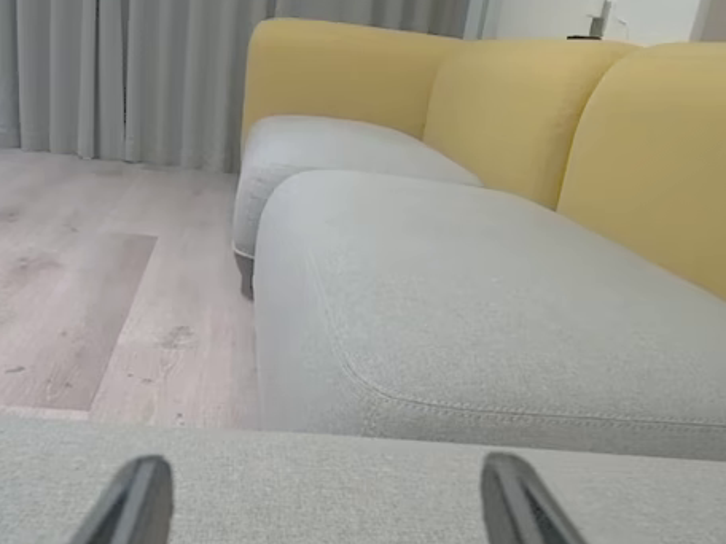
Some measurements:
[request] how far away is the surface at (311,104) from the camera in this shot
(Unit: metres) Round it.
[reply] 2.99
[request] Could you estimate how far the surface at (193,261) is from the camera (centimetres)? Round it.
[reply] 215
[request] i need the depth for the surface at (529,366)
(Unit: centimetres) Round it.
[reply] 65
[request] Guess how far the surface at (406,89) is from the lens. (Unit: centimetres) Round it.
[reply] 291
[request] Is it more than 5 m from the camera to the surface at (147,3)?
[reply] No.
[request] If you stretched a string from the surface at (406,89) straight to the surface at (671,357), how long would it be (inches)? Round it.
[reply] 91
